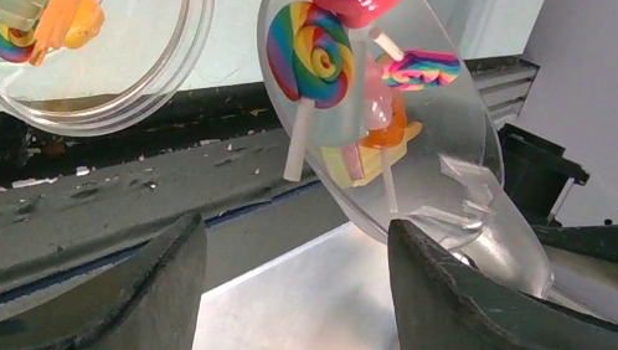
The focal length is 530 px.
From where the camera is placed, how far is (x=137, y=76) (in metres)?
0.262

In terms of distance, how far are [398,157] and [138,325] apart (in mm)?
110

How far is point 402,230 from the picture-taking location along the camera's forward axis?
0.134 meters

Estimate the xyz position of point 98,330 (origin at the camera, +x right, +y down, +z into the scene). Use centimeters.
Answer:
(-3.0, 2.2, 7.6)

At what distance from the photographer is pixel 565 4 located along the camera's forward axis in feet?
2.372

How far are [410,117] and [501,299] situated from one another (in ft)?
0.321

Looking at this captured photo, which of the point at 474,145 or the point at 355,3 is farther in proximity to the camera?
the point at 474,145

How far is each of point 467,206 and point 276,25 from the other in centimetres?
10.8

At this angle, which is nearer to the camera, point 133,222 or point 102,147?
point 102,147

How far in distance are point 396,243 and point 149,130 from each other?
0.180 meters

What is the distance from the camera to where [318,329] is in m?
0.572

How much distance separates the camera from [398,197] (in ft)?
0.583

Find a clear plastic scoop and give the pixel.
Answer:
[369, 80]

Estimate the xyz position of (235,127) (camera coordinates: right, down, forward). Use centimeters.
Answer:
(-4.5, -2.9, 32.6)

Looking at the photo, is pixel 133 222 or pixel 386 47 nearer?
pixel 386 47

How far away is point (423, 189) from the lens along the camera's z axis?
0.606ft

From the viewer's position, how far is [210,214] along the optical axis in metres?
0.340

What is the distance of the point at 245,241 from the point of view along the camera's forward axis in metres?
0.379
